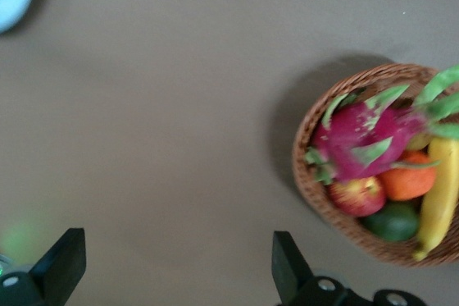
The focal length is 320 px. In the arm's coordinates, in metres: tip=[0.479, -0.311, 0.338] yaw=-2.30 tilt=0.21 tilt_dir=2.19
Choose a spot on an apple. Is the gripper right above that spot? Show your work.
Apple: at (356, 196)
Spot straight below the gripper: (202, 104)
Gap right in the image ≈ 0.213 m
Gap up in the image ≈ -0.113 m
Image right, in the arm's axes = (cos(yaw), sin(yaw)) = (cos(-2.30), sin(-2.30)) = (-0.666, -0.746)
Image up, in the arm's axes = (-sin(yaw), cos(yaw)) = (0.746, -0.666)
Move = gap right × image right + gap up × image up = 0.213 × (-0.666, -0.746) + (-0.113) × (0.746, -0.666) = (-0.226, -0.084) m
Target = tip + move = (0.479, -0.311) + (-0.226, -0.084) = (0.253, -0.395) m
Length of the move = √((-0.226)² + (-0.084)²) = 0.241 m
Lined up (within 0.02 m)? 0.241 ≥ 0.02, so no
